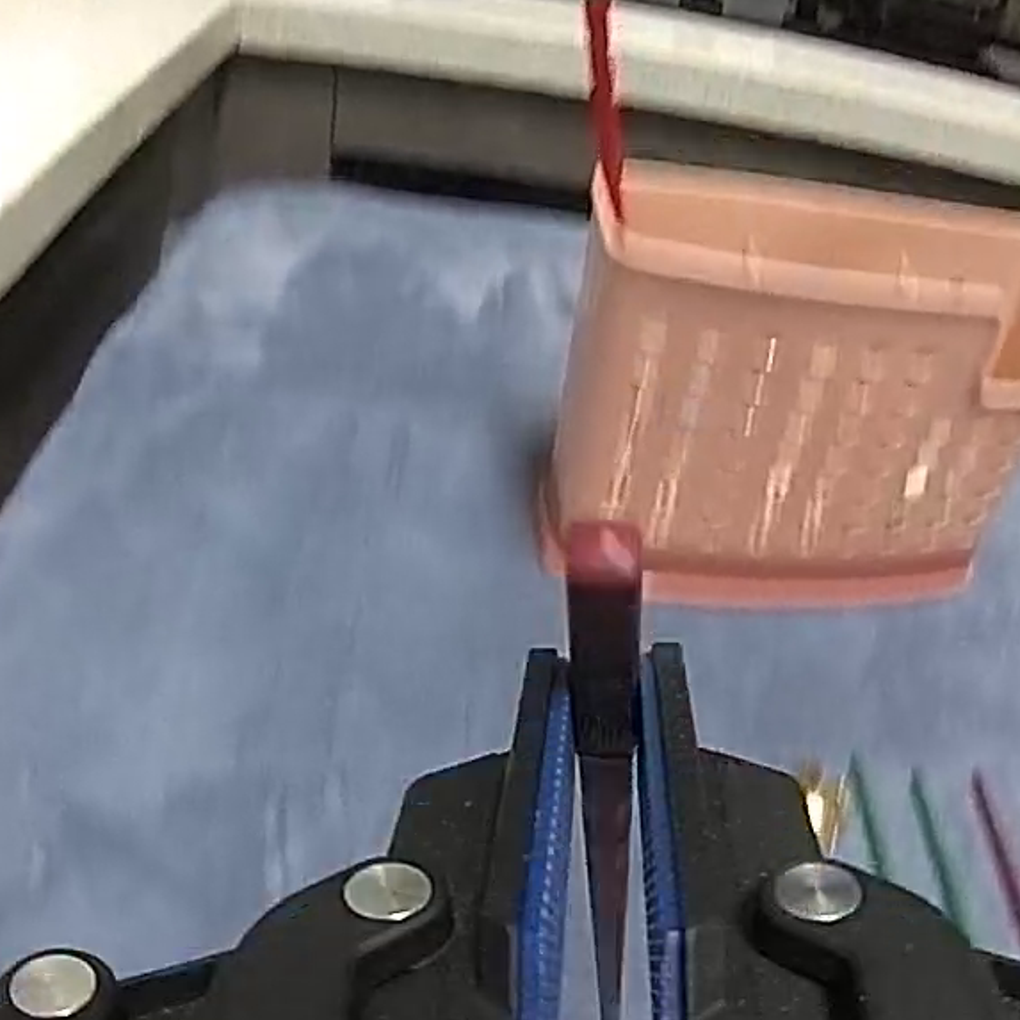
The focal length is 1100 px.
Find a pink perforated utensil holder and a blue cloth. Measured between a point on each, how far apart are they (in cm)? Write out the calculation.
Pink perforated utensil holder: pixel (812, 383), depth ≈ 36.7 cm
Blue cloth: pixel (259, 591), depth ≈ 38.9 cm
Difference across the image ≈ 21.3 cm
Depth difference = 38.9 - 36.7 = 2.2 cm
Total distance = √(difference across the image² + depth difference²) = √(21.3² + 2.2²) = 21.4 cm
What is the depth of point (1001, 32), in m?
0.985
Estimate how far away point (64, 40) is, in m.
0.628
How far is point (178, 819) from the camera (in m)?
0.309
